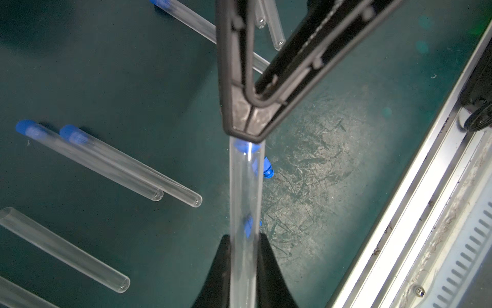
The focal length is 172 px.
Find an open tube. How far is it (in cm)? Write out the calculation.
Location: (65, 251)
Edge pixels: (58, 259), (68, 241)
Size in pixels = sqrt((68 - 58)^2 + (259 - 241)^2) = 21 px
Real size: about 2.0 cm
Distance from the camera = focal length * real size / size in pixels = 172 * 2.0 / 21 = 16.4 cm
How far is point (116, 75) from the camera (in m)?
0.185
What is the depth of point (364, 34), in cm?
4.9
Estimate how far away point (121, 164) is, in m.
0.185
